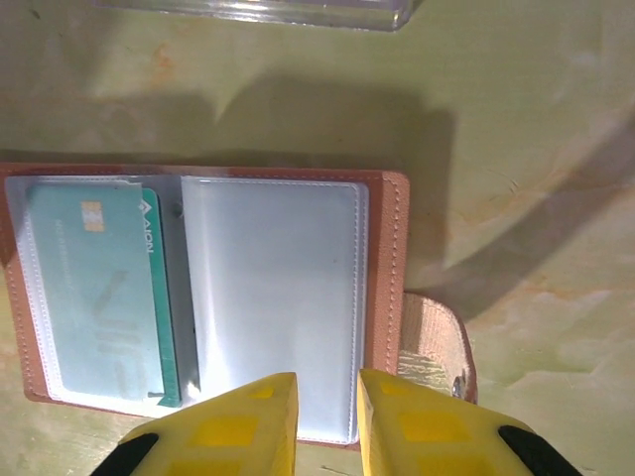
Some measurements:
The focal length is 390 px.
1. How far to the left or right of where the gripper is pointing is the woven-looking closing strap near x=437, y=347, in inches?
My estimate is 1.5 inches right.
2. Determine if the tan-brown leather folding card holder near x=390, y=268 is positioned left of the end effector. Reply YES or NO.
NO
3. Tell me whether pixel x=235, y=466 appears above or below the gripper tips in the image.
Pixel x=235, y=466 appears below the gripper tips in the image.
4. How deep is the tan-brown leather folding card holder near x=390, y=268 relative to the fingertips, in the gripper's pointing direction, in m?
About 0.040 metres, forward only.
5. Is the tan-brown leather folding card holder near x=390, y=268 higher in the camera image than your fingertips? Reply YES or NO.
YES.
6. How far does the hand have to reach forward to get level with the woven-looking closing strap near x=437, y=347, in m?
Approximately 0.035 metres.
